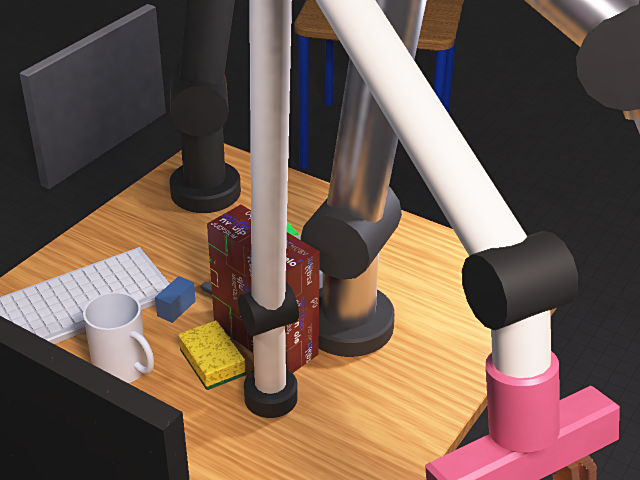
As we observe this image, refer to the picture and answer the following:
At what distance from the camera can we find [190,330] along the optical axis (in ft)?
4.83

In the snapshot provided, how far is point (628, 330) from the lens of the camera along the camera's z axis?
2.52 meters

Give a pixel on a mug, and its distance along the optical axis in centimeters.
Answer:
(121, 342), 138.7 centimeters

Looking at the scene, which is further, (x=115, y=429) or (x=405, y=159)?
(x=405, y=159)

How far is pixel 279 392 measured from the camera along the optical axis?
137.5cm

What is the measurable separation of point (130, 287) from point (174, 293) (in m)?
0.09

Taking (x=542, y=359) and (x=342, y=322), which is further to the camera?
(x=342, y=322)

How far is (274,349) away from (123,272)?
38.0 centimetres

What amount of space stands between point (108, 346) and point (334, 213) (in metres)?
0.35

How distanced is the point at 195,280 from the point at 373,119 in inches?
19.29

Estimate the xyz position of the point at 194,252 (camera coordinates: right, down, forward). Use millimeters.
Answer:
(-203, 20, 1668)

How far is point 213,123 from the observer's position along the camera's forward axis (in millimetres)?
1656

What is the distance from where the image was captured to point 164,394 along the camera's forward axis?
141.8cm

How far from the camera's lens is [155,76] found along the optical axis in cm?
320.8

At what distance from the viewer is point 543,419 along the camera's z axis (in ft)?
2.48

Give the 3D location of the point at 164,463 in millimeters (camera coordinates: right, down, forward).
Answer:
(-106, 152, 701)

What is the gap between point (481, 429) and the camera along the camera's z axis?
7.425 ft

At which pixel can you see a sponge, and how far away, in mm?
(212, 355), 1434 mm

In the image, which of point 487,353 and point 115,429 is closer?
point 115,429
